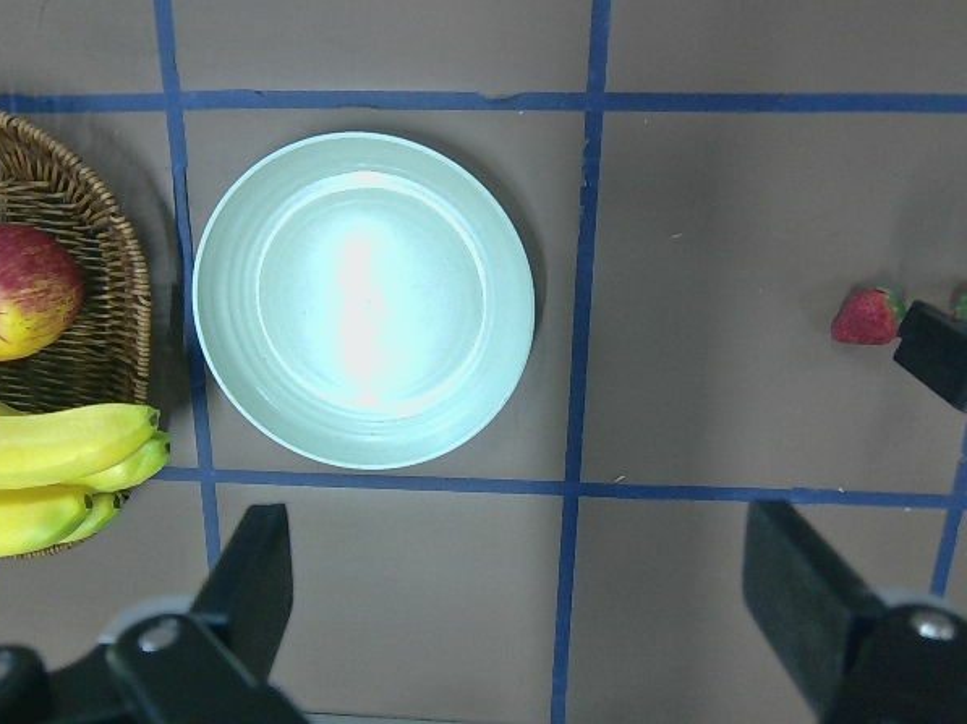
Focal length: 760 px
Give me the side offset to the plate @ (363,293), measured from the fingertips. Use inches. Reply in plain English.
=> The lateral offset of the plate @ (363,293) from the gripper fingertips is 3.0 inches to the left.
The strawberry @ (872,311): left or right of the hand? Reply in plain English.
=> The strawberry @ (872,311) is positioned to the gripper's right.
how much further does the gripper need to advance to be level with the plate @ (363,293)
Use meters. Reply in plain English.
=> Moving straight along its axis, the tool tip reaches the level of the plate @ (363,293) after 0.296 meters.
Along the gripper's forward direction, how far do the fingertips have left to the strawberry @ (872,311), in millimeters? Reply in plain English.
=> Ignoring sideways offset, the strawberry @ (872,311) is ahead of the fingertips along the gripper's axis by 268 millimeters.
